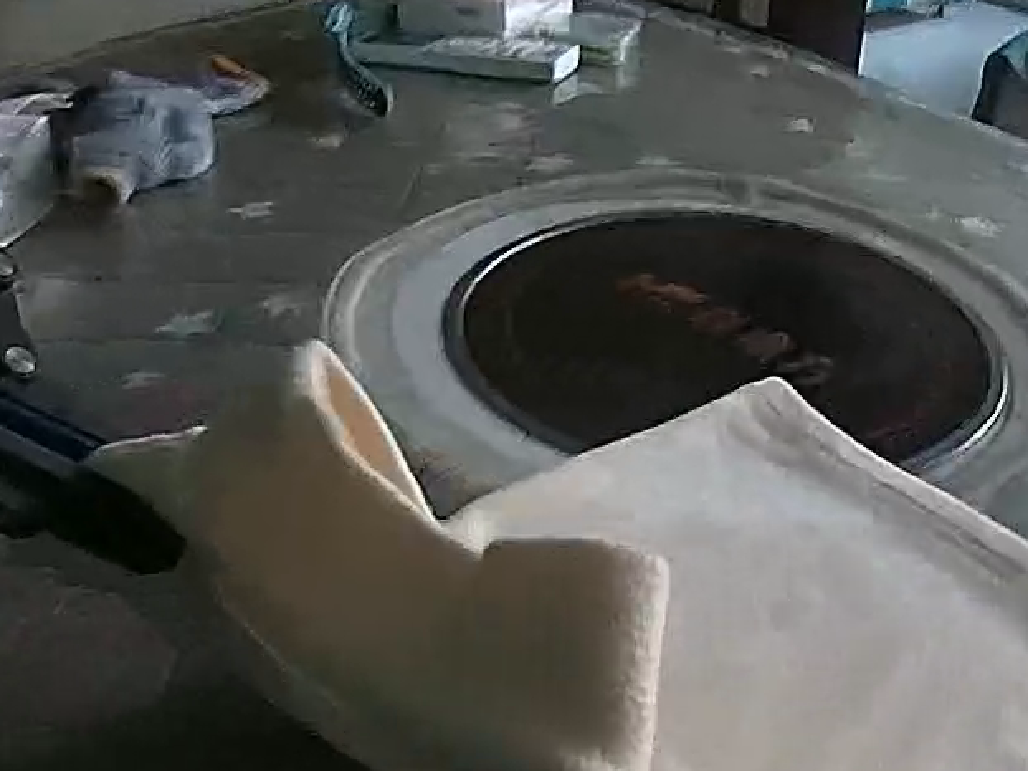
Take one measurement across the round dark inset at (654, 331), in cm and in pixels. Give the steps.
Actual span ~ 23.6 cm
Edges: (445, 322), (991, 346)
Span in pixels = sqrt((991 - 445)**2 + (346 - 322)**2) = 547 px
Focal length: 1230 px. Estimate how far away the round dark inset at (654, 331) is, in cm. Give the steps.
Distance from the camera = focal length * actual span / span in pixels = 1230 * 23.6 / 547 = 53.1 cm
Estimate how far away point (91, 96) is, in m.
0.584
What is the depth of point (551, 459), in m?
0.432
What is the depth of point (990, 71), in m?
1.457
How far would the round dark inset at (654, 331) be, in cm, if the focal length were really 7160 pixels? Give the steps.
Distance from the camera = focal length * actual span / span in pixels = 7160 * 23.6 / 547 = 308.9 cm
